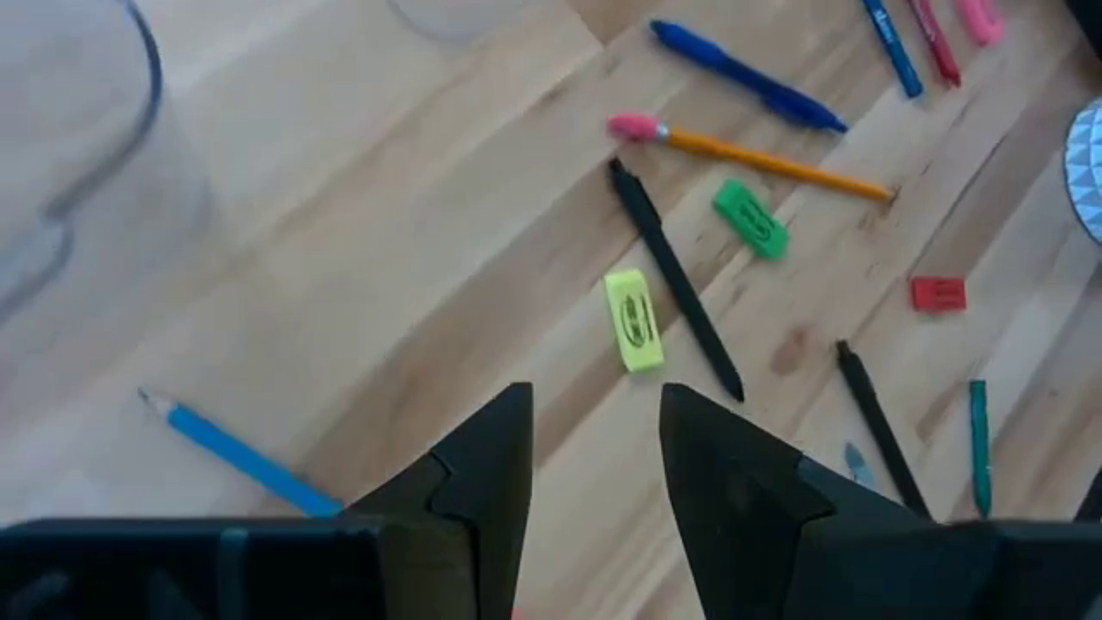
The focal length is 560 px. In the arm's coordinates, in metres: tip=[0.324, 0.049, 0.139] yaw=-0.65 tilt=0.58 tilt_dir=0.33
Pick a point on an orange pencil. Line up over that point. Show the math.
Orange pencil: at (632, 126)
Going straight down, the gripper lands at: (461, 397)
Offset right in the image ≈ 0.087 m
Offset up in the image ≈ 0.142 m
Image right, in the arm's axes = (cos(yaw), sin(yaw)) = (cos(-0.65), sin(-0.65)) = (0.796, -0.605)
Image up, in the arm's axes = (-sin(yaw), cos(yaw)) = (0.605, 0.796)
Move = offset right × image right + offset up × image up = 0.087 × (0.796, -0.605) + 0.142 × (0.605, 0.796) = (0.155, 0.060) m
Goal = tip + move = (0.324, 0.049) + (0.155, 0.060) = (0.479, 0.109) m
Distance to move = √(0.155² + 0.060²) = 0.166 m
Lined up before the move (within 0.02 m)? 0.166 ≥ 0.02, so no
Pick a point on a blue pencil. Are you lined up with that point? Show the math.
Blue pencil: at (185, 421)
Going straight down, the gripper lands at: (461, 397)
Offset right in the image ≈ -0.109 m
Offset up in the image ≈ -0.009 m
Image right, in the arm's axes = (cos(yaw), sin(yaw)) = (cos(-0.65), sin(-0.65)) = (0.796, -0.605)
Image up, in the arm's axes = (-sin(yaw), cos(yaw)) = (0.605, 0.796)
Move = offset right × image right + offset up × image up = -0.109 × (0.796, -0.605) + (-0.009) × (0.605, 0.796) = (-0.092, 0.059) m
Goal = tip + move = (0.324, 0.049) + (-0.092, 0.059) = (0.232, 0.108) m
Distance to move = √((-0.092)² + 0.059²) = 0.109 m
Lined up (within 0.02 m)? 0.109 ≥ 0.02, so no
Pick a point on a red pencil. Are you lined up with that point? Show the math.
Red pencil: at (954, 76)
Going straight down, the gripper lands at: (461, 397)
Offset right in the image ≈ 0.341 m
Offset up in the image ≈ 0.220 m
Image right, in the arm's axes = (cos(yaw), sin(yaw)) = (cos(-0.65), sin(-0.65)) = (0.796, -0.605)
Image up, in the arm's axes = (-sin(yaw), cos(yaw)) = (0.605, 0.796)
Move = offset right × image right + offset up × image up = 0.341 × (0.796, -0.605) + 0.220 × (0.605, 0.796) = (0.405, -0.031) m
Goal = tip + move = (0.324, 0.049) + (0.405, -0.031) = (0.729, 0.018) m
Distance to move = √(0.405² + (-0.031)²) = 0.406 m
Lined up (within 0.02 m)? 0.406 ≥ 0.02, so no
